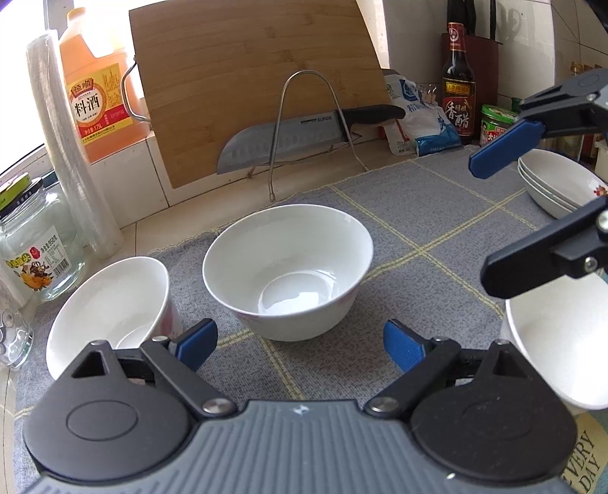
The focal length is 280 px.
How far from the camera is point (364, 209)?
302 mm

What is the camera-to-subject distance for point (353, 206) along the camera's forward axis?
1.018 feet

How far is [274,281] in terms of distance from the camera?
0.751ft

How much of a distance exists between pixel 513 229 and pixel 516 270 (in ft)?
0.794

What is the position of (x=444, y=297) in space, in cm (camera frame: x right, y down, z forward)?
(11.0, 3.3, 19.7)

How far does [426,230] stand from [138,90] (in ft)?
1.287

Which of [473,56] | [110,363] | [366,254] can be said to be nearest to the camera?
[110,363]

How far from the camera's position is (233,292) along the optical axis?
19.1cm

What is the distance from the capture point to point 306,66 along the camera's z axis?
32.2 centimetres

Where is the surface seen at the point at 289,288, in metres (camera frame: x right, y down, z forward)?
(-0.009, 0.026, 0.221)

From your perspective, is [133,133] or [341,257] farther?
[133,133]

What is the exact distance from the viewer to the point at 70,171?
235 millimetres

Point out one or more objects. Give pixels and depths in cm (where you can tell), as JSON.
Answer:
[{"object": "glass jar", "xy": [34, 243]}, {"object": "grey mat", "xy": [436, 212], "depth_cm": 28.3}, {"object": "floral bowl", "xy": [110, 311], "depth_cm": 18.6}, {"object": "wire rack", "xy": [276, 134]}, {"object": "cutting board", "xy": [258, 79], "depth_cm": 29.8}]

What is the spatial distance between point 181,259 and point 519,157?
0.296m

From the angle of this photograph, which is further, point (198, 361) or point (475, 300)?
point (475, 300)

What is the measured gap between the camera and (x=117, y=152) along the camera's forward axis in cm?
30.4

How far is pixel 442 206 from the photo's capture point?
0.957ft

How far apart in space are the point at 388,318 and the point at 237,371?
0.361 ft
